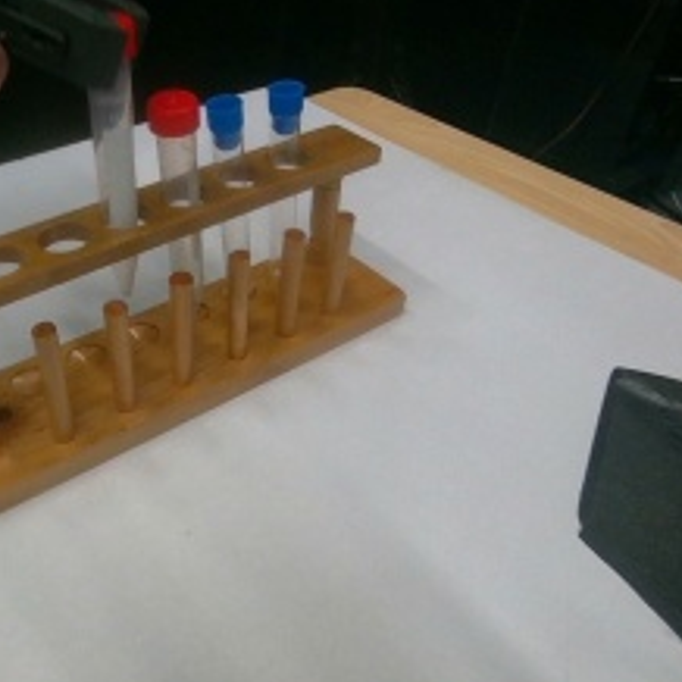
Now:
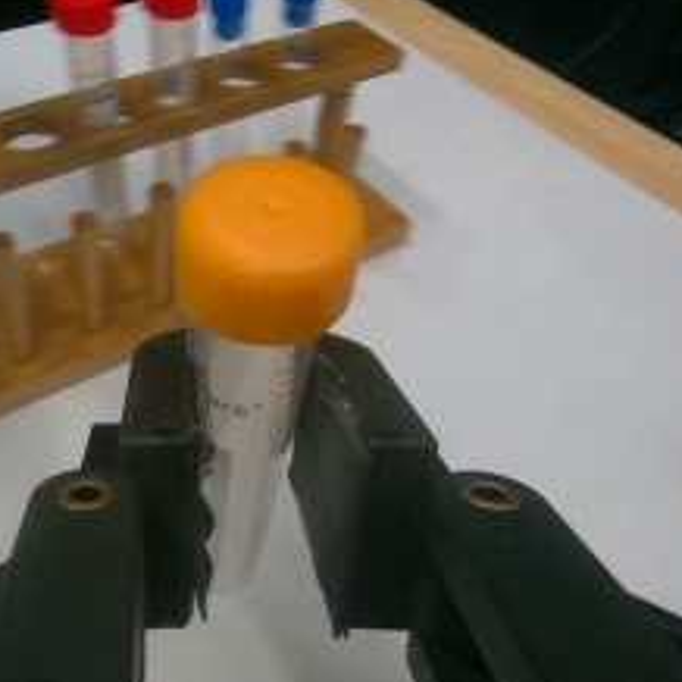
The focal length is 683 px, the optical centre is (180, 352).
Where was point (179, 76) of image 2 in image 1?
[187, 183]
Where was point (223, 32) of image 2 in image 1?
[220, 144]
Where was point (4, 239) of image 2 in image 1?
[49, 327]
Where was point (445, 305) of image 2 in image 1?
[445, 364]
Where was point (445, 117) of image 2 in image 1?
[428, 201]
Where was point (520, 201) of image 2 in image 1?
[504, 268]
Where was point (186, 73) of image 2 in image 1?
[192, 180]
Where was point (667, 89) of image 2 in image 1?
[645, 162]
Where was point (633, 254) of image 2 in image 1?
[614, 307]
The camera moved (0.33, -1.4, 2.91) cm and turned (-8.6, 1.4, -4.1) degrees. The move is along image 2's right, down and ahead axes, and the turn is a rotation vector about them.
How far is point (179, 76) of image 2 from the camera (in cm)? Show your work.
Match in image 1: (187, 183)
Lens distortion: small
Without the rotation = (187, 183) rotated by (8.6, -1.4, 4.1) degrees = (187, 70)
Disparity in x = 187 - 179 = 8 px, too small to triangulate
Depth by eye: about 24.9 cm
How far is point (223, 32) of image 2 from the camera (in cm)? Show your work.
Match in image 1: (220, 144)
Lens distortion: small
Without the rotation = (220, 144) rotated by (8.6, -1.4, 4.1) degrees = (225, 29)
Disparity in y = 29 - 32 = -3 px, too small to triangulate
Depth by eye: about 25.4 cm
